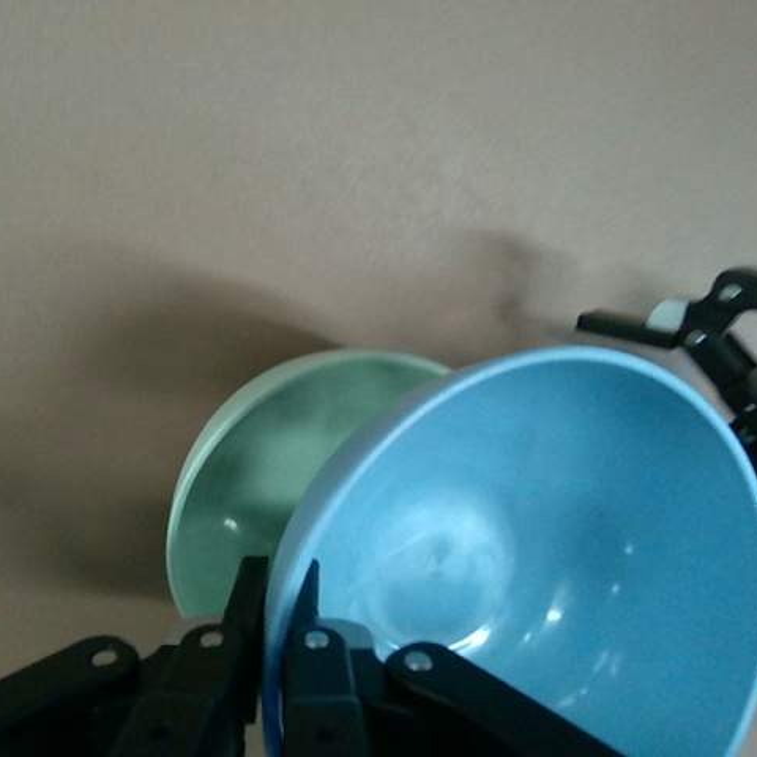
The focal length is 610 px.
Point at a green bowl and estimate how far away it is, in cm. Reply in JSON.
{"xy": [268, 440], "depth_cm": 23.8}
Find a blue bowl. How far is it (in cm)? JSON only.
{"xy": [552, 516], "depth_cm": 19.4}
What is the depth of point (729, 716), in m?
0.162
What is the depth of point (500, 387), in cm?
16.7
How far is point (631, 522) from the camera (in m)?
0.184
